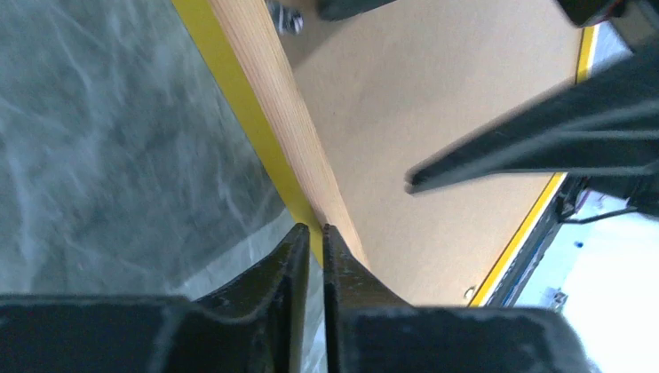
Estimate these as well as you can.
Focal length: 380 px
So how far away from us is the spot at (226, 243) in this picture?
Close to 14.3 centimetres.
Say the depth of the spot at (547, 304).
Its depth is about 88.1 centimetres.
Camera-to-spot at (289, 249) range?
Looks like 11.1 centimetres.
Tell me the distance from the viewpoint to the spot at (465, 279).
The camera is 33.3 centimetres from the spot at (465, 279).
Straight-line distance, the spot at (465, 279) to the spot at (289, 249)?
That's roughly 26.6 centimetres.
